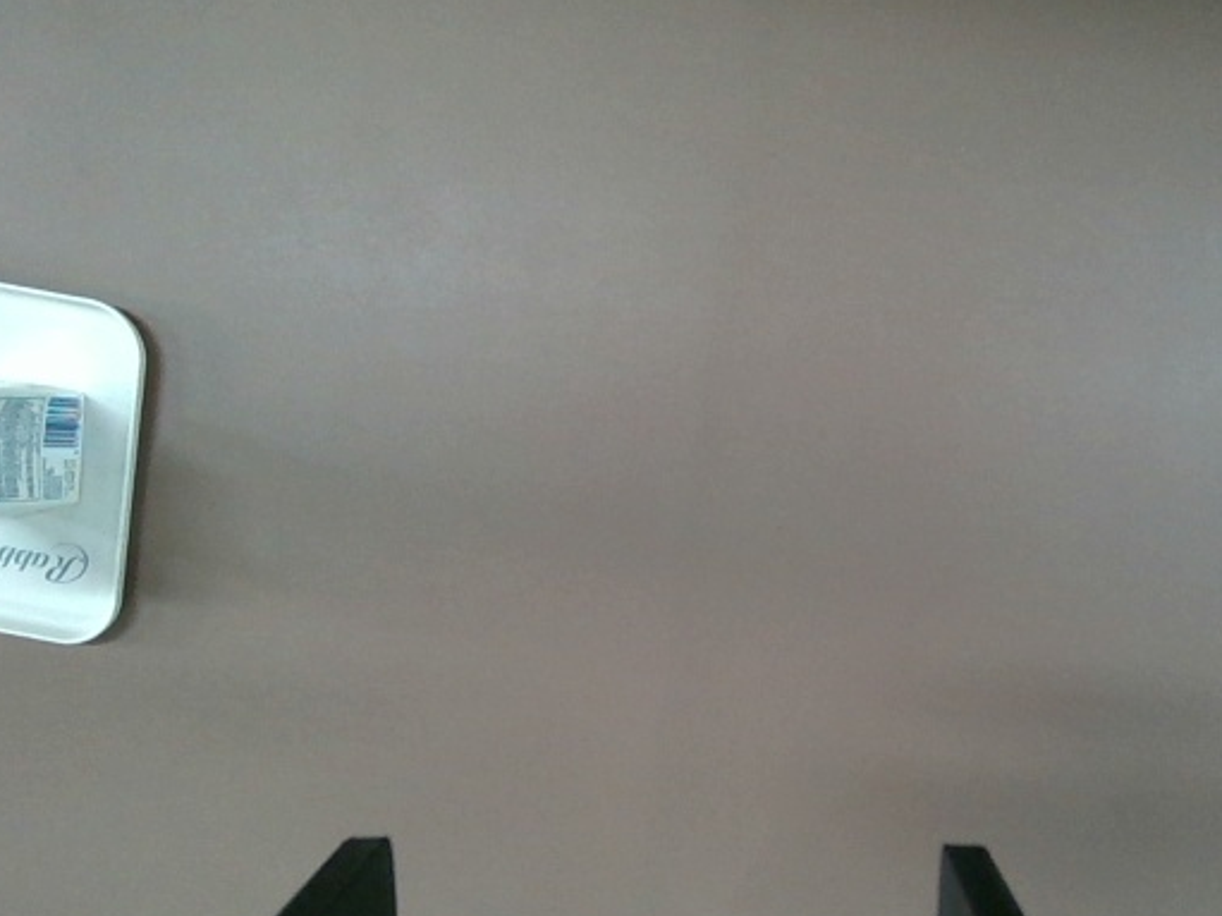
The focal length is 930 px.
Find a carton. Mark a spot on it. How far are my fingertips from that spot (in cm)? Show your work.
Where the fingertips would meet: pixel (676, 866), depth: about 16.4 cm
Carton: pixel (22, 446), depth: about 54.7 cm
Ahead = object depth - fingertip depth = 54.7 - 16.4 = 38.3 cm
Right of the fingertips: about -41.6 cm
Down from the fingertips: about -11.0 cm
Straight-line distance = sqrt(ahead^2 + right^2 + down^2) = sqrt(38.3^2 + (-41.6)^2 + (-11.0)^2) = 57.6 cm
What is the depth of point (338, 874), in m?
0.135
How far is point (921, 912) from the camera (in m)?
0.615
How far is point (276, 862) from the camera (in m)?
0.622
